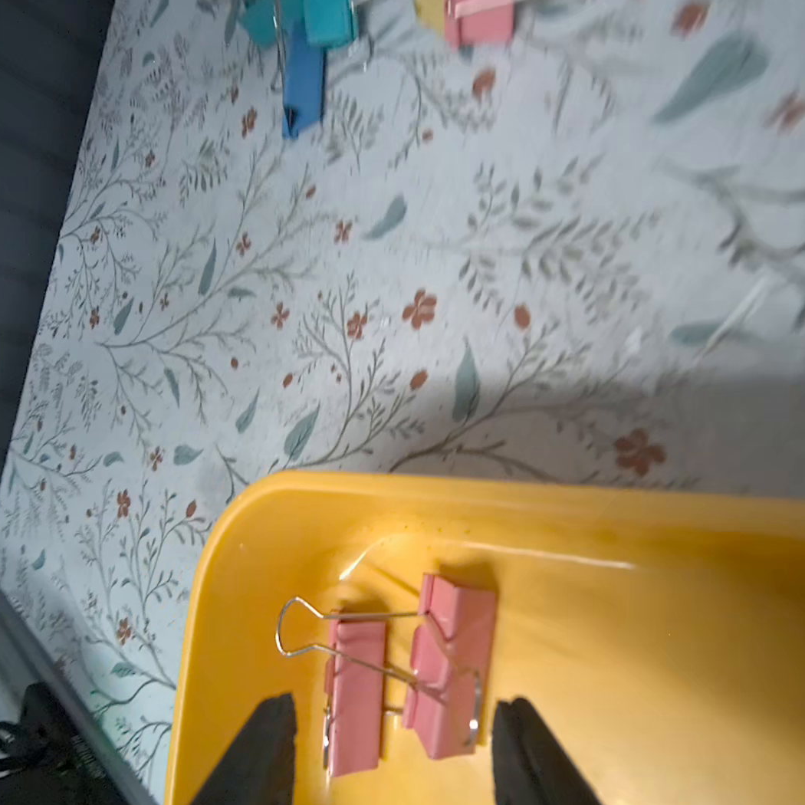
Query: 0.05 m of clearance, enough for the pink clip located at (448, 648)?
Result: Yes.
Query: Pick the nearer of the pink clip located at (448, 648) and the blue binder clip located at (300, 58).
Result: The pink clip.
